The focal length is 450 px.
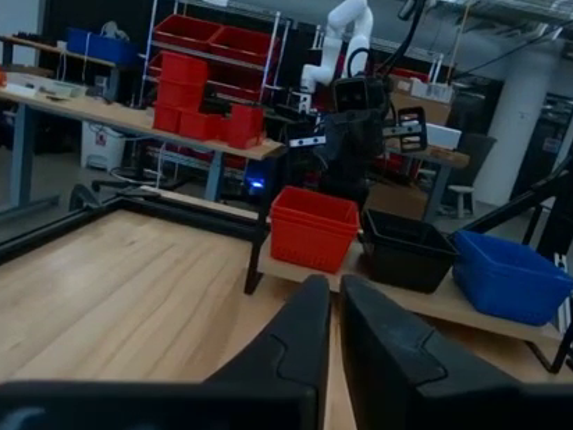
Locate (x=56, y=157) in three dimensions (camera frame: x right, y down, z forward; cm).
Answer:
(-215.6, -53.4, 427.1)

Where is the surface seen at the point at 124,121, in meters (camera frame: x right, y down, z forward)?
(-0.848, -0.488, 2.388)

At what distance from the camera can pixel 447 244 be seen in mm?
624

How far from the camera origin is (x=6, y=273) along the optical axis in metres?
0.50

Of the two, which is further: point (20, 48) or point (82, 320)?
point (20, 48)

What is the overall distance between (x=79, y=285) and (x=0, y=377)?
16.6 cm

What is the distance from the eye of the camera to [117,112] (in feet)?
8.81

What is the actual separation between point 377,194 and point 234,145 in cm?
87.3

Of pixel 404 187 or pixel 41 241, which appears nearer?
pixel 41 241

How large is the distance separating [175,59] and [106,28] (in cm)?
260.3

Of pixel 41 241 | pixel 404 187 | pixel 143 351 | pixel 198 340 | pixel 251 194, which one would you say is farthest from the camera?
pixel 251 194

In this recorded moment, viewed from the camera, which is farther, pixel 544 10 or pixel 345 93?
pixel 544 10

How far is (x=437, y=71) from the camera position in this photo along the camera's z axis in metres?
4.59

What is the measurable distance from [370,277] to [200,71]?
198.9cm

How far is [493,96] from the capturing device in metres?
4.60

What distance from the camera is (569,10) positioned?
417.5cm

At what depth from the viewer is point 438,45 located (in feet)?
15.18

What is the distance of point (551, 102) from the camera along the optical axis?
176.22 inches

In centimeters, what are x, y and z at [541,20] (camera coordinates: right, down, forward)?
(252.4, -192.5, 436.7)

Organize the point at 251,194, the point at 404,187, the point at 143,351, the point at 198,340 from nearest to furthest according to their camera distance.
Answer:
the point at 143,351
the point at 198,340
the point at 404,187
the point at 251,194

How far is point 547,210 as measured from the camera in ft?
2.41

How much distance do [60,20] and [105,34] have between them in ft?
1.80

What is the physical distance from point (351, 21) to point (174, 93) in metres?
0.95
